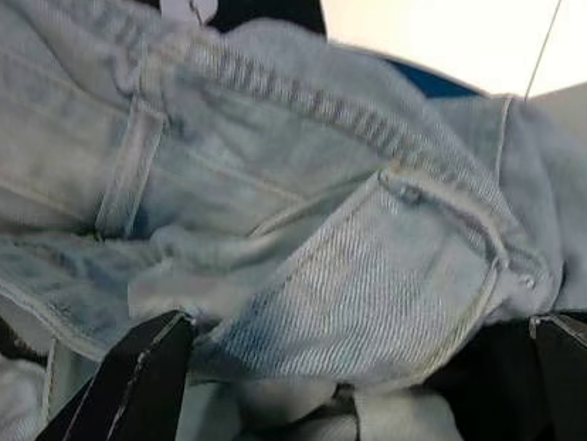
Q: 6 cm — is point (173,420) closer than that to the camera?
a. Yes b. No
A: b
